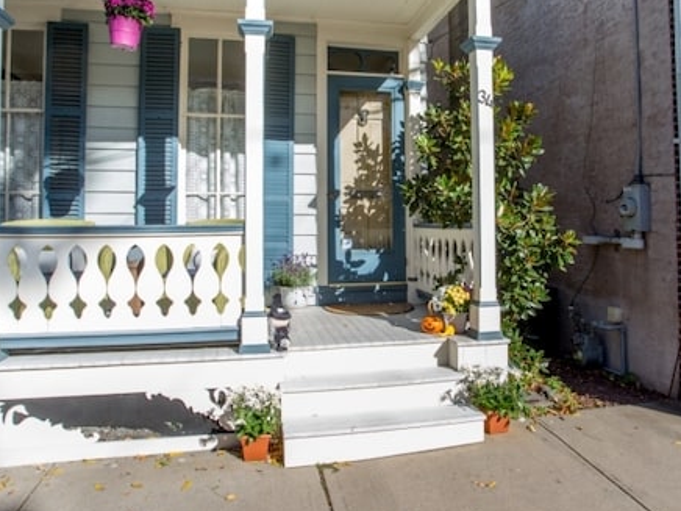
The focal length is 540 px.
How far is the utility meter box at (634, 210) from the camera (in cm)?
427.3
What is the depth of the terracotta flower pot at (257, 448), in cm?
311.9
